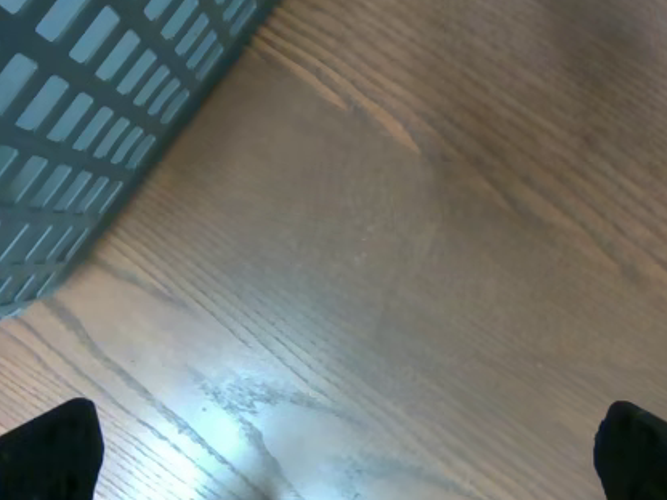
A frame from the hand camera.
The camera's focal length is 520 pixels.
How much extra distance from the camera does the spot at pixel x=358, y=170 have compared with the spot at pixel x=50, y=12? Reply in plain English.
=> About 18.5 cm further away.
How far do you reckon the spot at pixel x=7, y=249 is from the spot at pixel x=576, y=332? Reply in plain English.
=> I'd say 35.3 cm.
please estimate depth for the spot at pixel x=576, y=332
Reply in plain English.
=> 35.7 cm.
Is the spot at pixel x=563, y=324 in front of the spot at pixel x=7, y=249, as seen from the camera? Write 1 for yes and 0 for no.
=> 0
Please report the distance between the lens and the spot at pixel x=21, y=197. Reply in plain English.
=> Approximately 25.0 cm.
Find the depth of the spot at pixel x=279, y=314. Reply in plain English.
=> It's 37.2 cm away.
